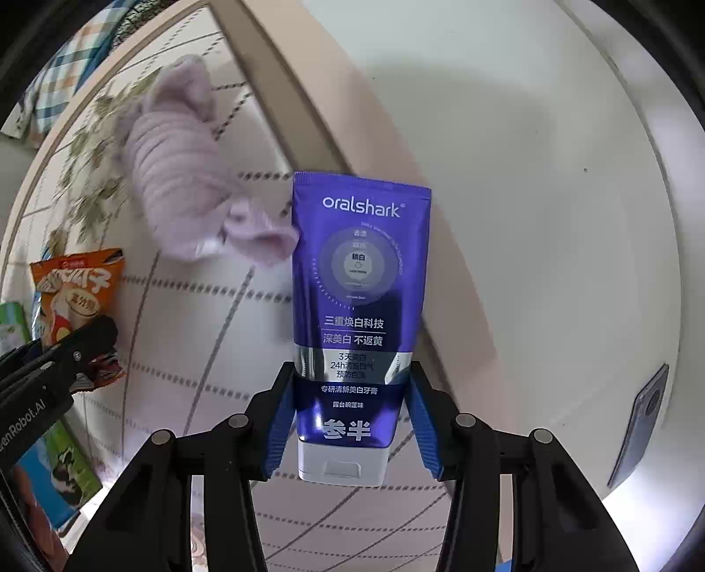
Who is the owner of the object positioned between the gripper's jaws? The photo cannot show that.
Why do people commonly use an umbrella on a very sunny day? An umbrella provides shade and helps protect the skin from the sun.
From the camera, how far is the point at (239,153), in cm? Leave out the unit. 10
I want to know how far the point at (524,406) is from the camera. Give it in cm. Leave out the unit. 11
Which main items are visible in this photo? Toothpaste tube, tied pink cloth, orange snack packet, gripper.
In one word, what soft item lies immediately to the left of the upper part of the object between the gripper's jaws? Cloth
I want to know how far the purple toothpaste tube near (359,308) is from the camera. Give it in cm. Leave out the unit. 9
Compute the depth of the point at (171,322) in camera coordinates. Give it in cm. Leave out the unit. 11
